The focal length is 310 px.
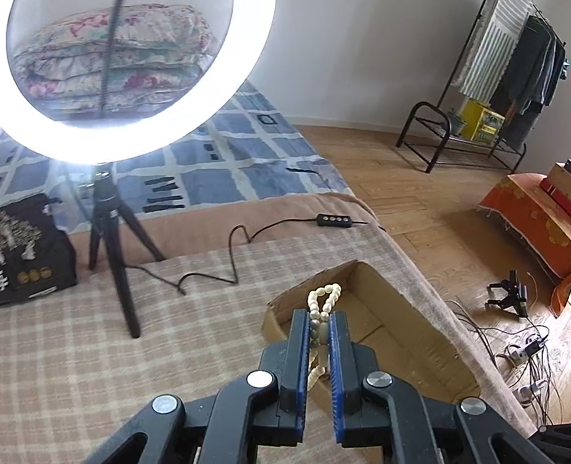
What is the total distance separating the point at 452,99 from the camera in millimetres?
1830

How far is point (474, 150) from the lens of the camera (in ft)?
7.743

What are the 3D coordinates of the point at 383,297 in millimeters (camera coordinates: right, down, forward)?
(137, 92, 409)

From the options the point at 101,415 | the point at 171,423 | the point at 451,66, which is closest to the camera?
the point at 171,423

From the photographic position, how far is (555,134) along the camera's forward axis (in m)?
1.871

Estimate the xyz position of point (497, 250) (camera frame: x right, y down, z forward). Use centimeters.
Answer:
(106.6, 8.4, 127.1)

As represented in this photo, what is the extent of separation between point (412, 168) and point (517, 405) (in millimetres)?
1559

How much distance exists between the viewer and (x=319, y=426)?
296mm

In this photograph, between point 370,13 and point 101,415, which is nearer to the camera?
point 101,415

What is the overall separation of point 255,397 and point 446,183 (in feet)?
6.256

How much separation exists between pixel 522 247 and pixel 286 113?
158.1 cm

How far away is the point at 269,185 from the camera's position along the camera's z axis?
0.655 meters

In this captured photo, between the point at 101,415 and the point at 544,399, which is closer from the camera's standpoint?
the point at 101,415

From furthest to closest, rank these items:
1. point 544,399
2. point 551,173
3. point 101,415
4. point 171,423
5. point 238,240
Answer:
point 551,173, point 544,399, point 238,240, point 101,415, point 171,423

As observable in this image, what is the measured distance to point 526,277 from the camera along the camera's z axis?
3.815ft

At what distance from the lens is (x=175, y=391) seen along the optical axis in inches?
11.64

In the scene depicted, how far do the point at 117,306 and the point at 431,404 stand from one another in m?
0.397

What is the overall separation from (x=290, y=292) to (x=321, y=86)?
1583mm

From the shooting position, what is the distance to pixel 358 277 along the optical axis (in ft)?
1.430

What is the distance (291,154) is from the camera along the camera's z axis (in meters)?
0.796

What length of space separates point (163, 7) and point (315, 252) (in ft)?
2.944

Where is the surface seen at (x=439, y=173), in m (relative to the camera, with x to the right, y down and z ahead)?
(0.980, -0.388, 1.764)

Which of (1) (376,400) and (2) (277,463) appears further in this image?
(2) (277,463)
